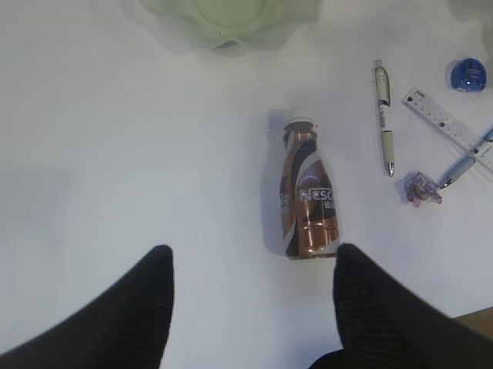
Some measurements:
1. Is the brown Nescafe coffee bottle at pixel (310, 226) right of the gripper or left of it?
Going by the photo, right.
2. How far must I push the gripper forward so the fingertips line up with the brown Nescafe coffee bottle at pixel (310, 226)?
Something like 233 mm.
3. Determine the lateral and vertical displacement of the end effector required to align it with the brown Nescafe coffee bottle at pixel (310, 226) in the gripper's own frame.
Shift 59 mm to the right and 114 mm down.
